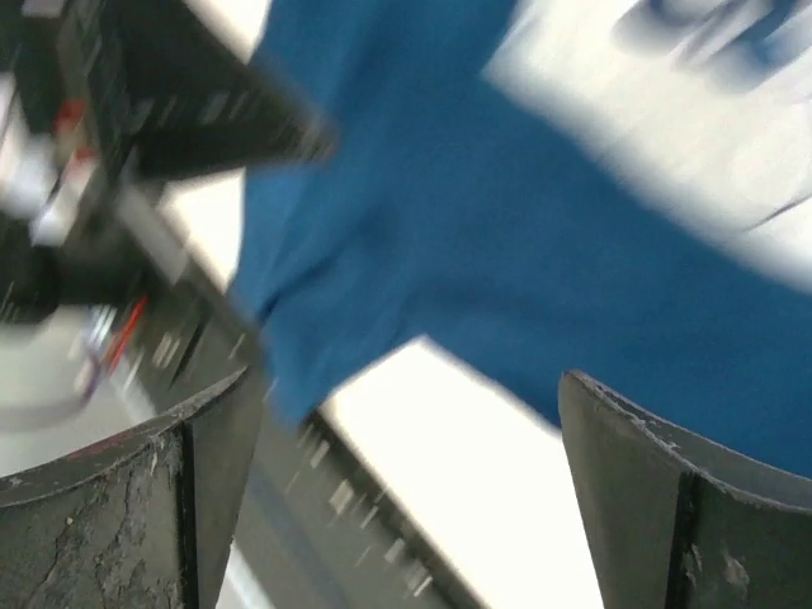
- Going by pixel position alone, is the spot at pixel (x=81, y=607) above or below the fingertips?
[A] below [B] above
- [A]
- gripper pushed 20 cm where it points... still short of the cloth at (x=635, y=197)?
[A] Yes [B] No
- [B]
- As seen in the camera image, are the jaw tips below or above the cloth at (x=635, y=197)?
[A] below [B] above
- [A]
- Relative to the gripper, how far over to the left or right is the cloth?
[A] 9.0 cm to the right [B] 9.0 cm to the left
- [A]
